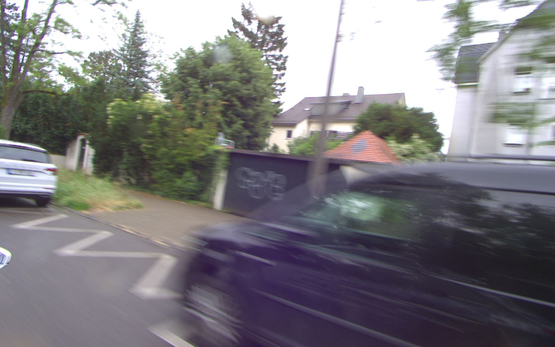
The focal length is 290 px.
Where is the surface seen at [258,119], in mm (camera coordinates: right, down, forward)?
(-1541, -4411, 21310)

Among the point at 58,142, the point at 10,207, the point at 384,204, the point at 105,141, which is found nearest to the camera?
the point at 384,204

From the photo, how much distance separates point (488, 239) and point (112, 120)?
1578 centimetres

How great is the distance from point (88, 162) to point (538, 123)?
68.5 feet

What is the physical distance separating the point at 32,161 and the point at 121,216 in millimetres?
2385

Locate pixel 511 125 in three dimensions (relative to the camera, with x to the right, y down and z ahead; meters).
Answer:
(3.85, -0.89, 4.72)

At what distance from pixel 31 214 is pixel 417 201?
834 cm

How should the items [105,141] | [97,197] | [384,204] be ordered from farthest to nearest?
[105,141], [97,197], [384,204]

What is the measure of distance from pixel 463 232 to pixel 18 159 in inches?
330

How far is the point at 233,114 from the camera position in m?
20.3

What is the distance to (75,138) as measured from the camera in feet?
61.9

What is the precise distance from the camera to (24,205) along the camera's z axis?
24.8 feet

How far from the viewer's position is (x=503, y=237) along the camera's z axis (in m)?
1.59

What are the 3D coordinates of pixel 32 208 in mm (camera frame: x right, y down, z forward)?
(-6414, 676, 7437)

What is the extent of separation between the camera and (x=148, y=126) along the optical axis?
40.5ft

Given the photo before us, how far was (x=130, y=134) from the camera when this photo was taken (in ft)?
44.0

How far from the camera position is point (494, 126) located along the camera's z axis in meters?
3.93

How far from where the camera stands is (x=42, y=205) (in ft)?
25.5

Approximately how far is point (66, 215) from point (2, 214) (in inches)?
46.3

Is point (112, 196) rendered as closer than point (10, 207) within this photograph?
No

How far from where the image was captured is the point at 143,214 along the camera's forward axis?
27.0 ft

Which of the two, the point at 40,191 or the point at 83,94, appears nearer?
the point at 40,191
